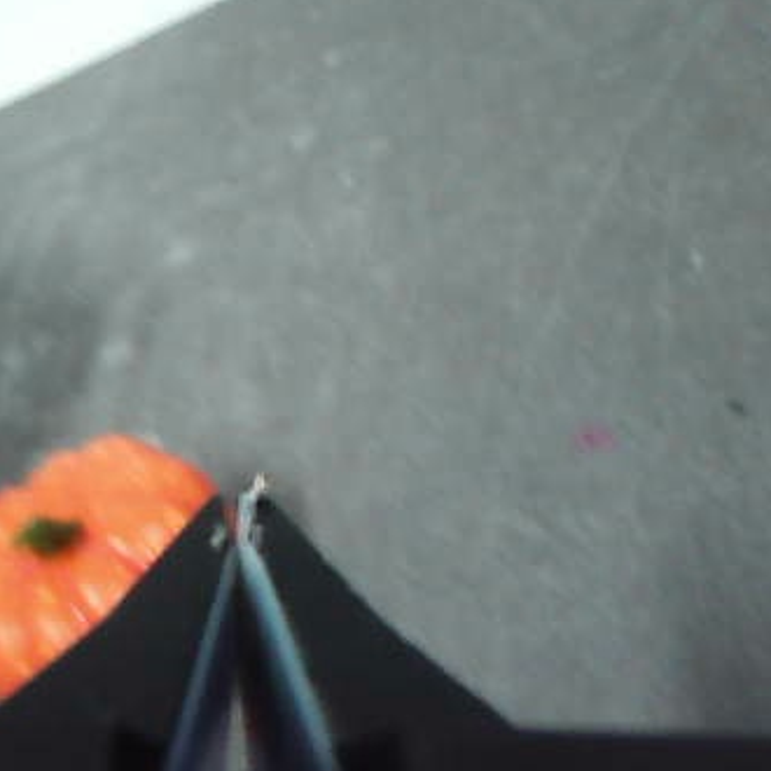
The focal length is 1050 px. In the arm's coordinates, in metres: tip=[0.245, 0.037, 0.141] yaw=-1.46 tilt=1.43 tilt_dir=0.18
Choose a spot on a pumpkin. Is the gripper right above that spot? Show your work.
Pumpkin: at (66, 557)
Where the gripper would land: below the image
Offset right in the image ≈ -0.084 m
Offset up in the image ≈ 0.105 m
Image right, in the arm's axes = (cos(yaw), sin(yaw)) = (cos(-1.46), sin(-1.46)) = (0.111, -0.994)
Image up, in the arm's axes = (-sin(yaw), cos(yaw)) = (0.994, 0.111)
Move = offset right × image right + offset up × image up = -0.084 × (0.111, -0.994) + 0.105 × (0.994, 0.111) = (0.095, 0.095) m
Goal = tip + move = (0.245, 0.037) + (0.095, 0.095) = (0.340, 0.132) m
Distance to move = √(0.095² + 0.095²) = 0.134 m
Lined up (within 0.02 m)? 0.134 ≥ 0.02, so no
